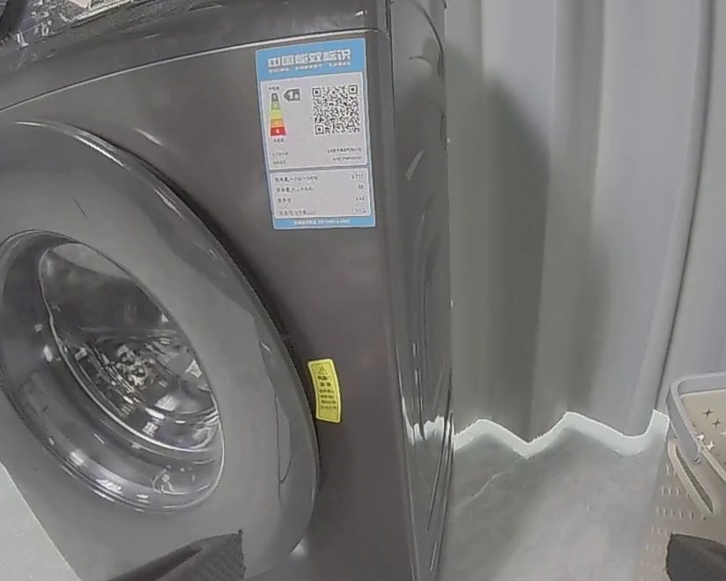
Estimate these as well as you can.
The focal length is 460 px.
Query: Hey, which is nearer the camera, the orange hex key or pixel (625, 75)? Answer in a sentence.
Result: I can't see the orange hex key here.
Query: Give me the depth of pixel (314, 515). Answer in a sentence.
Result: The camera is separated from pixel (314, 515) by 39.6 centimeters.
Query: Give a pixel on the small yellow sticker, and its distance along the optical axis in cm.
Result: (326, 389), 33.1 centimeters
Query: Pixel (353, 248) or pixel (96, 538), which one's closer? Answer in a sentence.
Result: Of pixel (96, 538) and pixel (353, 248), the shallower in depth is pixel (353, 248).
